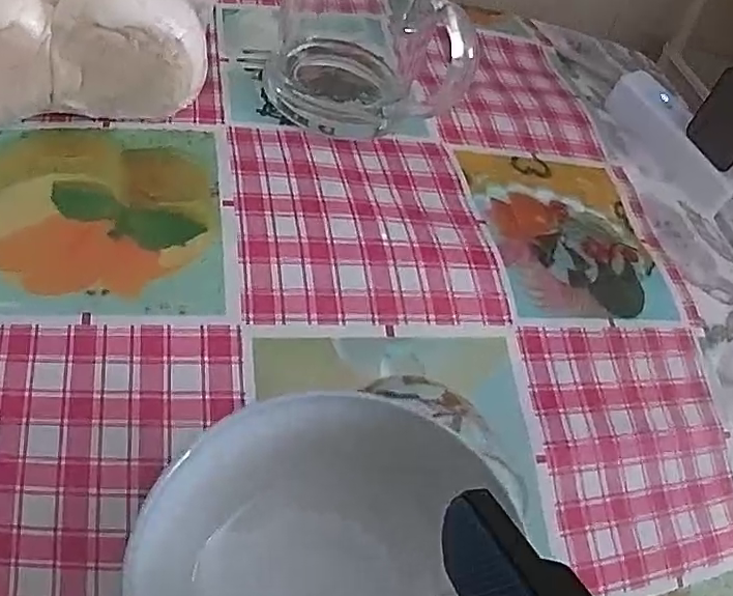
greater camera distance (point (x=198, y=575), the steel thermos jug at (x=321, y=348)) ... steel thermos jug not visible
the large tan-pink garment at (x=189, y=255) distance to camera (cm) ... large tan-pink garment not visible
Euclidean point (x=597, y=414)–point (x=382, y=349) (cm) ... 11
checked tablecloth pixel ... (x=344, y=223)
